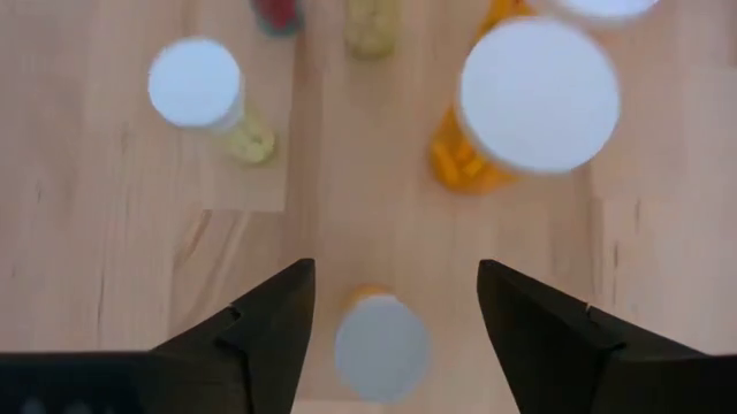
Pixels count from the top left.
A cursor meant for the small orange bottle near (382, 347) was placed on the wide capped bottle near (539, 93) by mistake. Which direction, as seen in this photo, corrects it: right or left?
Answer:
left
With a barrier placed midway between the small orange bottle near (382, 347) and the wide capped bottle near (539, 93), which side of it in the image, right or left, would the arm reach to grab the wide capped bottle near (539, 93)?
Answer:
right
